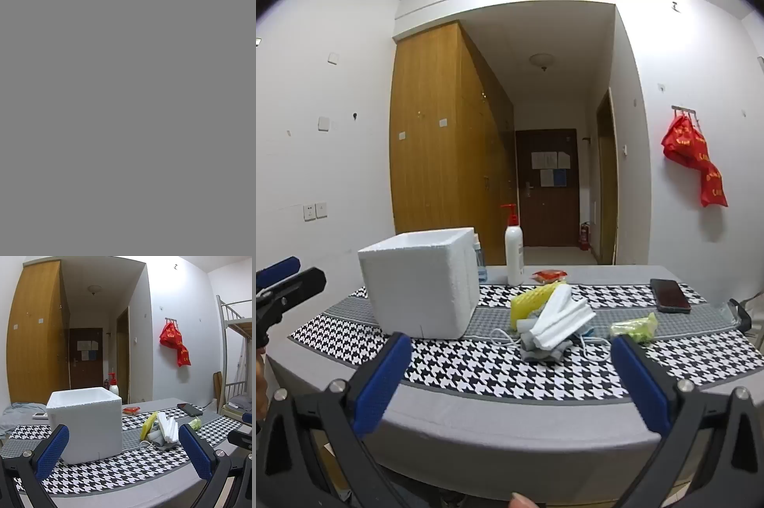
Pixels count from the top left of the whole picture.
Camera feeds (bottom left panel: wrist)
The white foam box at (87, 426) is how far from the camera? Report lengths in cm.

27.7 centimetres.

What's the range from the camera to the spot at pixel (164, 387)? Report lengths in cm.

172.6 centimetres.

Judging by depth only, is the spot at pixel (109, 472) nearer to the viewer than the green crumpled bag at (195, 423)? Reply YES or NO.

YES.

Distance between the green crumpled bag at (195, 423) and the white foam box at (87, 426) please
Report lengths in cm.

37.9 centimetres.

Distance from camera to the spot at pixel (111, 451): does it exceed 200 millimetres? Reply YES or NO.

YES.

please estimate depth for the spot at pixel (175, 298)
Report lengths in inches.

63.3 inches.

